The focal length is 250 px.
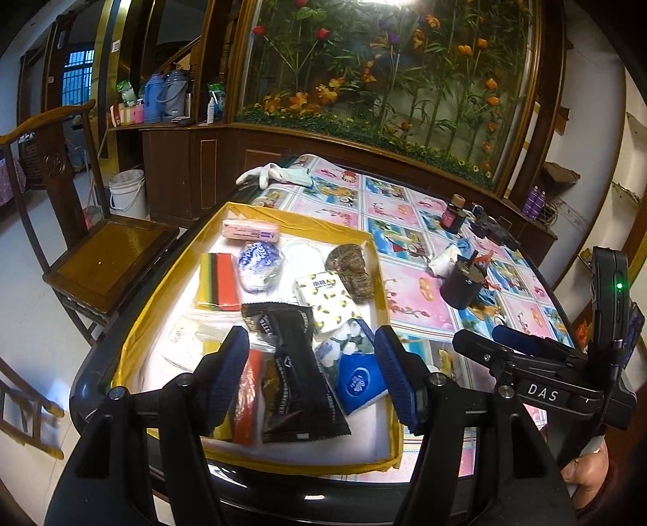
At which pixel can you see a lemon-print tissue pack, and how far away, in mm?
(323, 299), 258 mm

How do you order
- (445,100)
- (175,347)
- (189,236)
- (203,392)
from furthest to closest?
(445,100) → (189,236) → (175,347) → (203,392)

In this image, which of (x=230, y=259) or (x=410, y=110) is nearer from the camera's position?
(x=230, y=259)

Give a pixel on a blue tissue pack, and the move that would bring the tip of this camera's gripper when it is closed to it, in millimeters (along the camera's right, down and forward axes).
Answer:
[356, 376], offset (36, 54, 54)

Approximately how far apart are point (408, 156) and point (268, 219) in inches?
49.77

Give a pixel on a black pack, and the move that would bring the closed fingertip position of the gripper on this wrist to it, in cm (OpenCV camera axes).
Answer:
(299, 364), offset (-0.9, 4.2, 5.3)

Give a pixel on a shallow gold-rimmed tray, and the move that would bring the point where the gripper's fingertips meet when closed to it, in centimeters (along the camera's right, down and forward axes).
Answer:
(182,259), offset (-14.1, -4.2, 11.7)

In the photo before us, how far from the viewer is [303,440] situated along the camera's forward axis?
0.517 ft

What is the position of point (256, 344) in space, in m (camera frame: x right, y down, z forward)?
(-0.046, 0.066, 0.199)

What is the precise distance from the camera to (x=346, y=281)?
29.3 centimetres

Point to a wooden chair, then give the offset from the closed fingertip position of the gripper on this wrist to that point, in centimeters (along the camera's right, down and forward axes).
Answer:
[101, 259], offset (-68.7, -5.6, 47.2)

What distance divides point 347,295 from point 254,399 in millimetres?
150

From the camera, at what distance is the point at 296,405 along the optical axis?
16.3 cm

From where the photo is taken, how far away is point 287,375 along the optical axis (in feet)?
0.582

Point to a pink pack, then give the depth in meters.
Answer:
[251,231], 0.316 meters

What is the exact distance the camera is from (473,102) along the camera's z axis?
103.0 centimetres

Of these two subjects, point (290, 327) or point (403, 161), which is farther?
point (403, 161)

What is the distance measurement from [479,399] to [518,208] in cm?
187.7

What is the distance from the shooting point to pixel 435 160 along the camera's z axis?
128.5 cm

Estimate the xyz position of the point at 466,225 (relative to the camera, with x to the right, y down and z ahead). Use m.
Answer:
(0.452, -0.115, 0.619)

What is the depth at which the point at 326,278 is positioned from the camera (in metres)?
0.281

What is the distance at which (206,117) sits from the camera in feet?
4.238

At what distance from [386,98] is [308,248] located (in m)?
1.318
